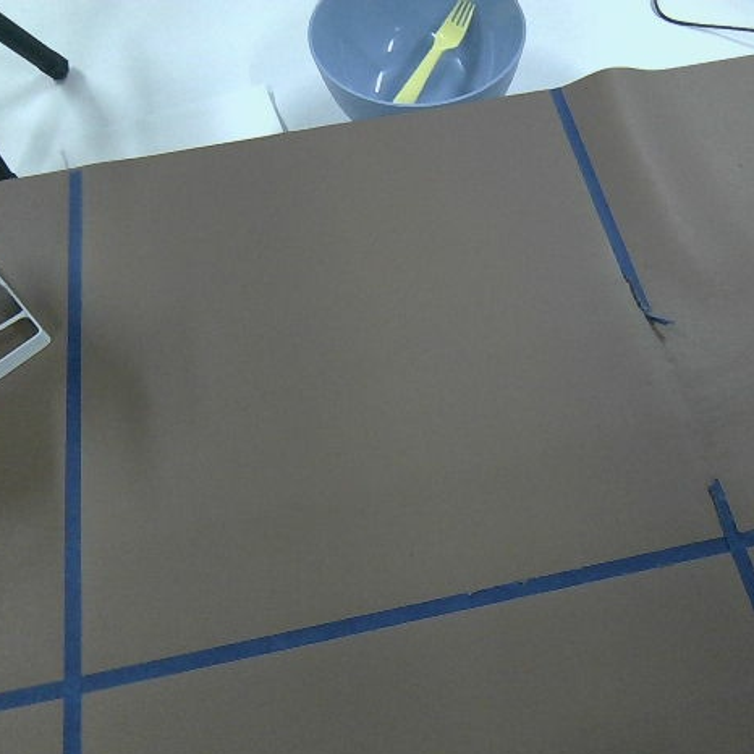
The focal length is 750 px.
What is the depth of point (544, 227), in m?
0.572
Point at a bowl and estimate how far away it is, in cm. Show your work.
Location: (368, 44)
Edges: (314, 59), (518, 59)
Apparent span = 518 - 314 = 204 px
Physical span ≈ 18.2 cm
Depth = focal length · physical span / apparent span = 750 · 18.2 / 204 = 66.9 cm
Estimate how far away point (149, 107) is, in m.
0.771
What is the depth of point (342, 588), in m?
0.455
